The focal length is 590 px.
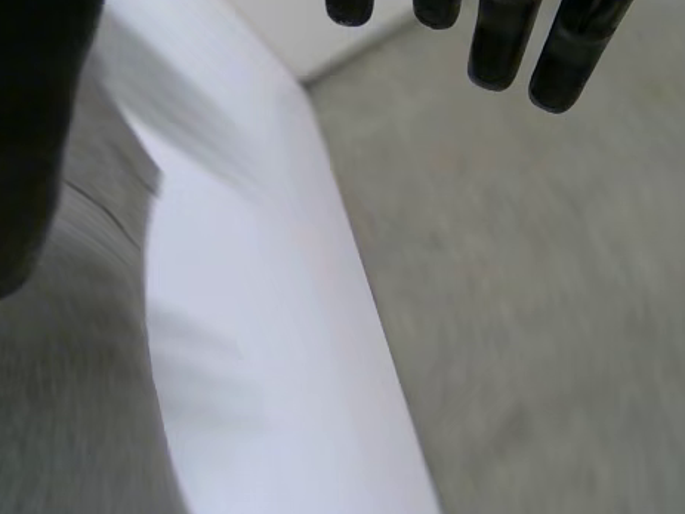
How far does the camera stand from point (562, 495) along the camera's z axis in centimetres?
57.5

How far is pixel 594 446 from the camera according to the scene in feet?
1.89

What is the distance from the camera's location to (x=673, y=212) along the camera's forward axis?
2.021 feet

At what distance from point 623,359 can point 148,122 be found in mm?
499

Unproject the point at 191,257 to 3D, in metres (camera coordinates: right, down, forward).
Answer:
(-0.103, 0.000, 0.394)

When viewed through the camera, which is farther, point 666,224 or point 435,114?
point 435,114

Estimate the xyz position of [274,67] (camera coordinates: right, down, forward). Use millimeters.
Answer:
(-98, -272, 825)

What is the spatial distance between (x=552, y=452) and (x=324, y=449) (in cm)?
27.1

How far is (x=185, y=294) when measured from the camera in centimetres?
36.8

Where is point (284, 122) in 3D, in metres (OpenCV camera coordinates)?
(-0.074, -0.174, 0.743)

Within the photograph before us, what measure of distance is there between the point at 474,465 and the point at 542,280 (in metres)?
0.21

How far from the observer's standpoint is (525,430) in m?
0.61

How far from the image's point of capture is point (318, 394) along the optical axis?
478 mm

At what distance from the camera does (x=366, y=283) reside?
2.435ft

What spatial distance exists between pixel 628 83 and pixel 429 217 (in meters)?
0.28

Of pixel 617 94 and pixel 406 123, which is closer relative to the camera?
pixel 617 94

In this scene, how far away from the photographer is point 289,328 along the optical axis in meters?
0.48

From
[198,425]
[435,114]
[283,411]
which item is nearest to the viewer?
[198,425]

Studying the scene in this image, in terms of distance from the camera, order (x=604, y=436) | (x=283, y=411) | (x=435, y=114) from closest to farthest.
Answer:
(x=283, y=411), (x=604, y=436), (x=435, y=114)

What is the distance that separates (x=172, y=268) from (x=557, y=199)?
1.574 ft

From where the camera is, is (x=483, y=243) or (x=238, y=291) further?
(x=483, y=243)

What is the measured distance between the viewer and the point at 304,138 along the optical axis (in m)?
0.79

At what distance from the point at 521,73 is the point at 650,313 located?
1.140ft
